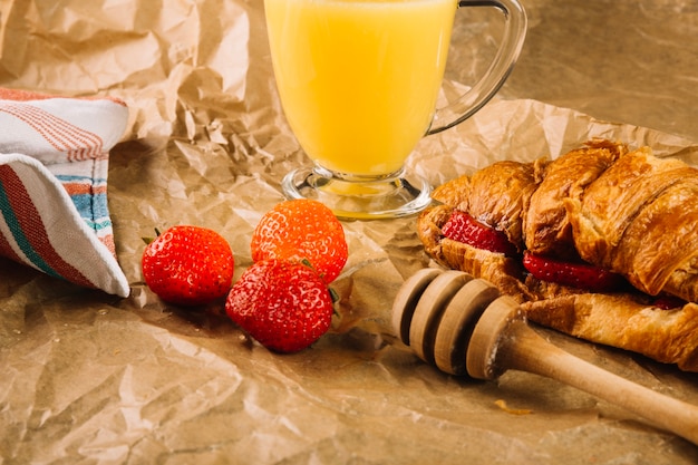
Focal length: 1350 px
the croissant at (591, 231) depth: 43.3 cm
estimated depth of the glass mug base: 55.5 cm
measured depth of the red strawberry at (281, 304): 41.9 cm
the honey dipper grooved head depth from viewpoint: 40.4 cm
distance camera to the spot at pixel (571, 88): 68.3 cm
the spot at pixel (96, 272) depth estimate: 44.2 cm
